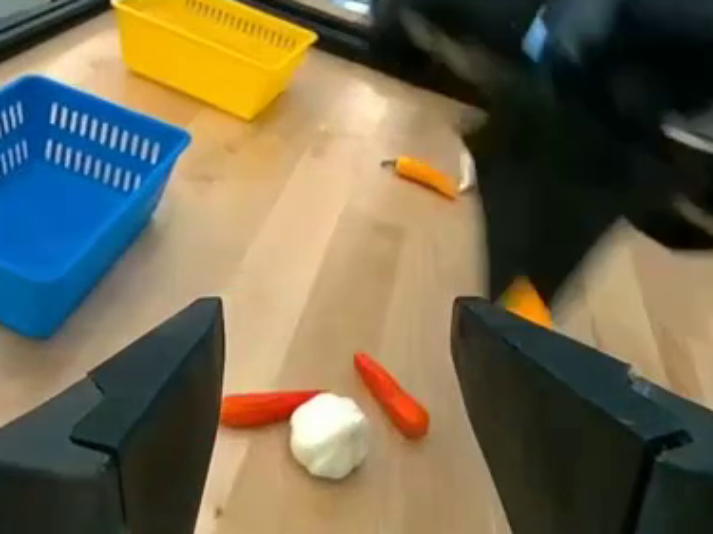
Question: Are my finger tips less than 600 mm off from the blue basket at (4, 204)? (Y/N)
Answer: Y.

